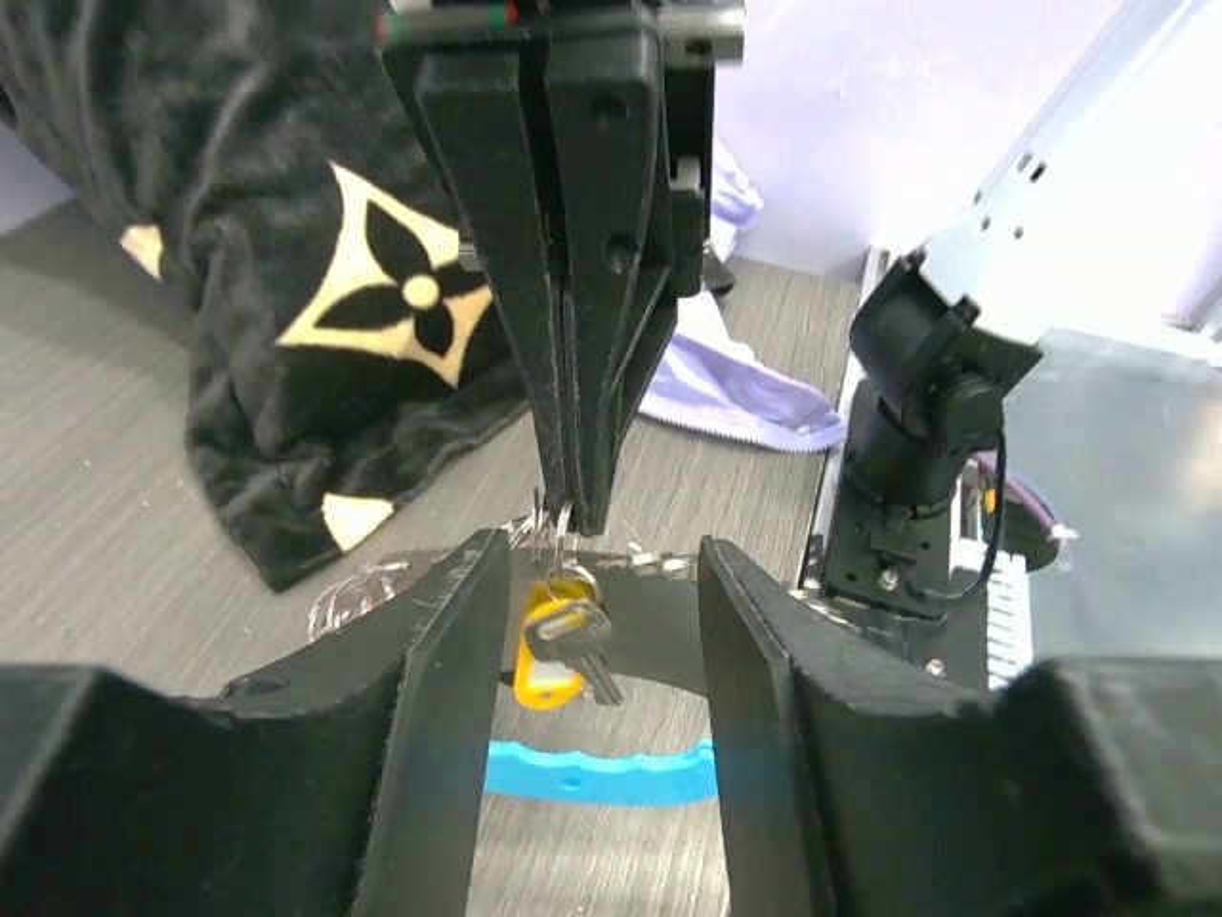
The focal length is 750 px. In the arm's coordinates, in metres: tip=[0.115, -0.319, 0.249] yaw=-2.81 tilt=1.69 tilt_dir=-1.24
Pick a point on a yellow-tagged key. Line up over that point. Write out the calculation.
Yellow-tagged key: at (545, 686)
Where the gripper would land: (575, 908)
Error right in the picture ~ -0.012 m
Error up in the picture ~ 0.011 m
Picture right, in the arm's axes = (cos(yaw), sin(yaw)) = (cos(-2.81), sin(-2.81)) = (-0.946, -0.326)
Picture up, in the arm's axes = (-sin(yaw), cos(yaw)) = (0.326, -0.946)
Move = error right * picture right + error up * picture up = -0.012 * (-0.946, -0.326) + 0.011 * (0.326, -0.946) = (0.015, -0.006) m
New position = tip + move = (0.115, -0.319) + (0.015, -0.006) = (0.130, -0.325) m
Distance to move = sqrt(0.015**2 + (-0.006)**2) = 0.016 m
Already lined up (within 0.02 m)? 0.016 < 0.02, so yes
